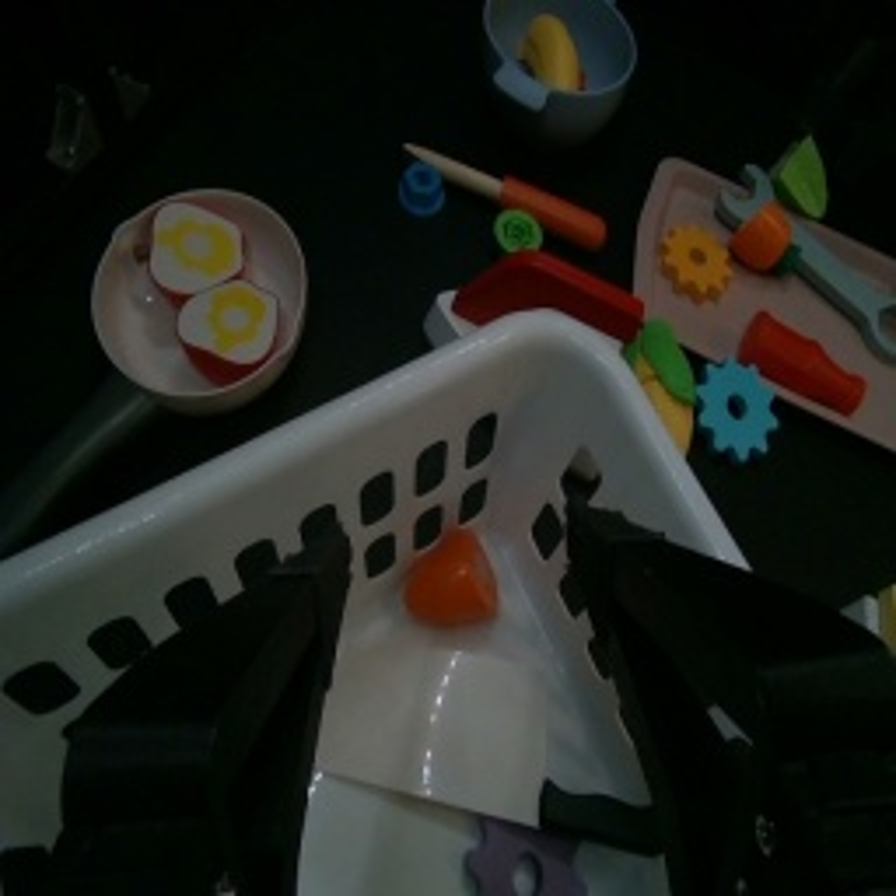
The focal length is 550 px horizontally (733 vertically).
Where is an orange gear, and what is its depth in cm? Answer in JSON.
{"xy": [694, 264], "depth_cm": 39.3}
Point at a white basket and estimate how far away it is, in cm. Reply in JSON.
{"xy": [484, 432], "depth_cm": 24.7}
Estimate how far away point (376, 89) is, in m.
0.434
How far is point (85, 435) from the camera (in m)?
0.271
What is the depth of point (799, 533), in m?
0.329
